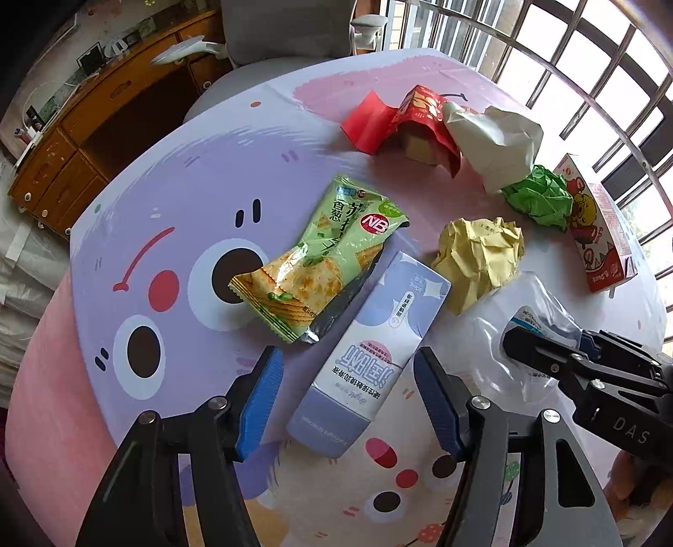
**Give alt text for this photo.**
A gripper reaches over a cartoon-print table scattered with wrappers, cartons and crumpled paper.

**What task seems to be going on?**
Clearing rubbish off a table

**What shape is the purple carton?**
A rectangular box

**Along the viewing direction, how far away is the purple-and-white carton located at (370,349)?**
12.8 cm

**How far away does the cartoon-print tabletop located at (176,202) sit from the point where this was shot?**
19.5 cm

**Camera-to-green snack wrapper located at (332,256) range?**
15.5 cm

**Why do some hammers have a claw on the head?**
The claw is used to pull out nails and pry things apart.

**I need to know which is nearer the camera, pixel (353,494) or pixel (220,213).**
pixel (353,494)

